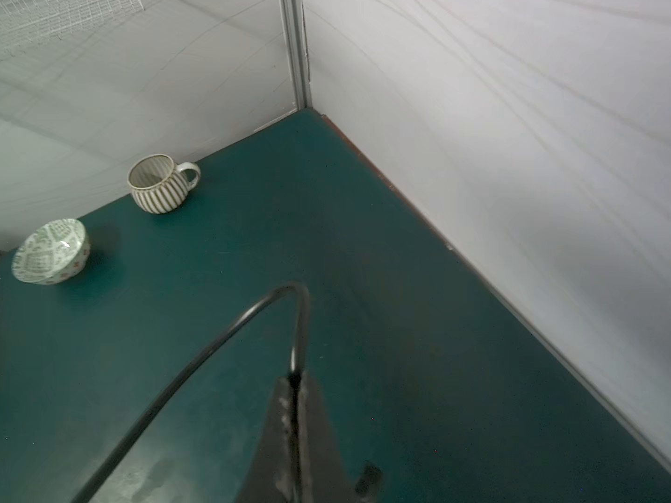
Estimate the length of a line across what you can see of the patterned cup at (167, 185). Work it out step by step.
Real size ≈ 11.5 cm
Edge pixels: (138, 162), (184, 199)
Size in pixels = √((184 - 138)² + (199 - 162)²) = 59 px
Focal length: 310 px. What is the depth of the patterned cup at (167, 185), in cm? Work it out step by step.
Depth = focal length · real size / size in pixels = 310 · 11.5 / 59 = 60.4 cm
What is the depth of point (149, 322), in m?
0.503
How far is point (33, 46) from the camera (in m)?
0.497
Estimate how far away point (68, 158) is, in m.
0.619
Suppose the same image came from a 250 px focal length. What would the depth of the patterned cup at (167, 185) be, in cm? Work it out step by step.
Depth = focal length · real size / size in pixels = 250 · 11.5 / 59 = 48.7 cm
